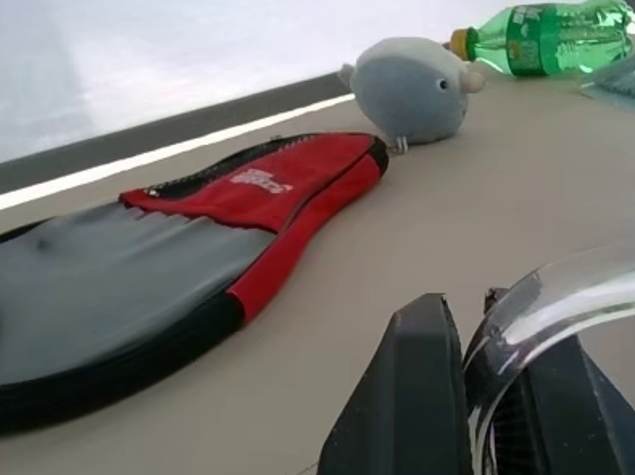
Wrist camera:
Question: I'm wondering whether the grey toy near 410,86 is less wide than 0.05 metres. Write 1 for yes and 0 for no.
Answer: 0

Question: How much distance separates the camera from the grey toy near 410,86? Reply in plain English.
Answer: From the lens, the grey toy near 410,86 is about 41.9 centimetres away.

